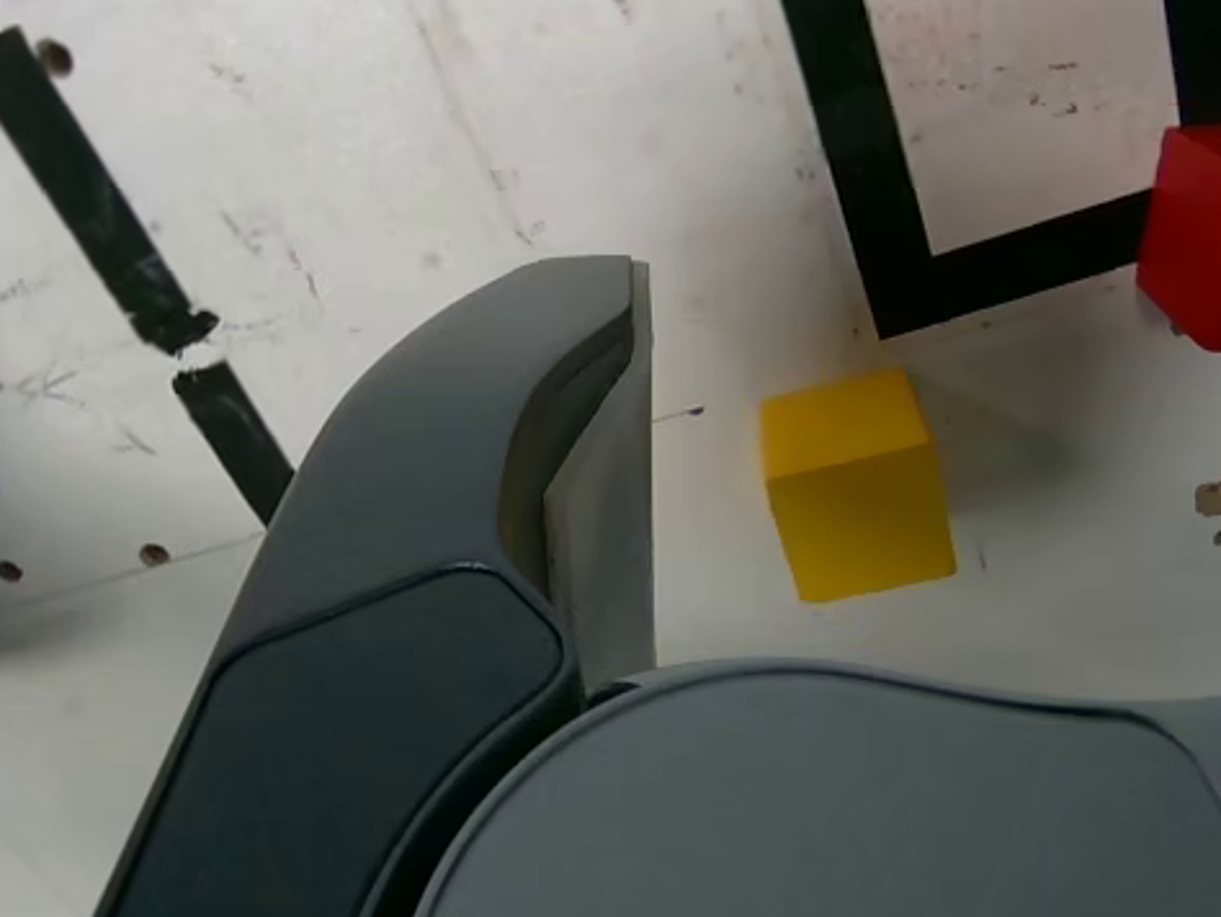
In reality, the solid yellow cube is 40 millimeters wide.
